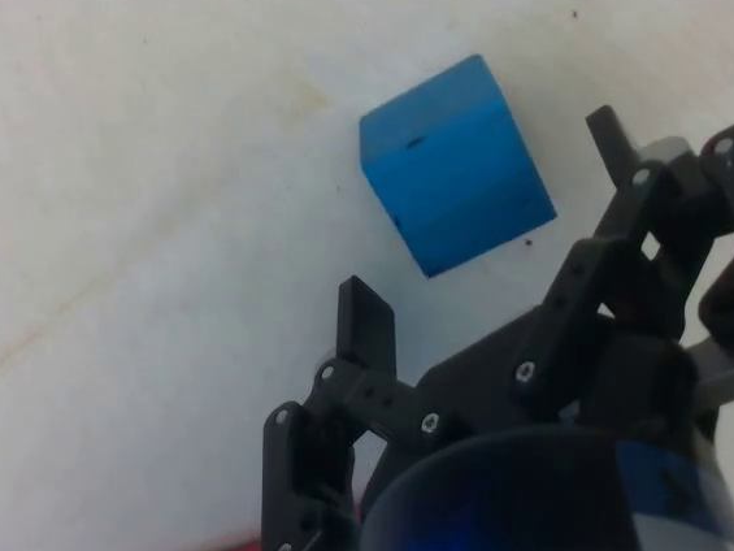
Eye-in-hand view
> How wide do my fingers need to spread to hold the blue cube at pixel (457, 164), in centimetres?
Close to 4.7 cm.
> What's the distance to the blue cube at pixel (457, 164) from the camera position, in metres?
Maybe 0.242 m.
